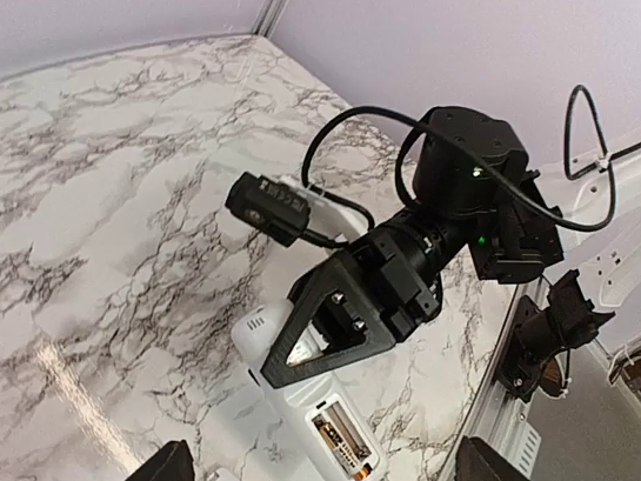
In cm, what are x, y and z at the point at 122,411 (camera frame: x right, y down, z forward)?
(-15.2, 12.9, 25.9)

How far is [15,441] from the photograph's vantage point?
7.97 inches

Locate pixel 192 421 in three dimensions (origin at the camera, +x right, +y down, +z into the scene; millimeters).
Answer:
(-101, 142, 279)

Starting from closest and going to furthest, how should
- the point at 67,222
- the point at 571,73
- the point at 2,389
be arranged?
the point at 2,389, the point at 67,222, the point at 571,73

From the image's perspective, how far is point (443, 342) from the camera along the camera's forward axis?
1.495 feet

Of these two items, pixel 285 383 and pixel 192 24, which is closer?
pixel 285 383

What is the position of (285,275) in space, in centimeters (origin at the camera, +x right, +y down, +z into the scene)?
(-3.7, 3.7, 41.2)

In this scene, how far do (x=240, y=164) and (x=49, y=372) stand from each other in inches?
12.91

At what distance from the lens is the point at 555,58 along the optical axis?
519 mm

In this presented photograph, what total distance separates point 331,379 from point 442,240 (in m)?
0.126

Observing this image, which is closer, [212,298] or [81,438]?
[81,438]

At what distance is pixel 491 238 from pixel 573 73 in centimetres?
44.7

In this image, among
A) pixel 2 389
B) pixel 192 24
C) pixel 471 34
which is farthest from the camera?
pixel 192 24

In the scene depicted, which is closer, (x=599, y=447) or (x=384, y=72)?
(x=599, y=447)

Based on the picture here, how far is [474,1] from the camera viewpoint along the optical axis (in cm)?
55.2

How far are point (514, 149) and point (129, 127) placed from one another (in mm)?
421

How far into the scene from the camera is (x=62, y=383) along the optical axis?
24.7 centimetres

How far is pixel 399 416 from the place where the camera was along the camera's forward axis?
366mm

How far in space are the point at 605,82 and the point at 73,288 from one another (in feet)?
2.466

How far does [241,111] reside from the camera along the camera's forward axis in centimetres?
55.7

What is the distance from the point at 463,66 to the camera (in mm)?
616

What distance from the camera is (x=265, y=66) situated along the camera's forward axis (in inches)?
26.65

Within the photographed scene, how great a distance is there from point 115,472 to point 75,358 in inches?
3.74
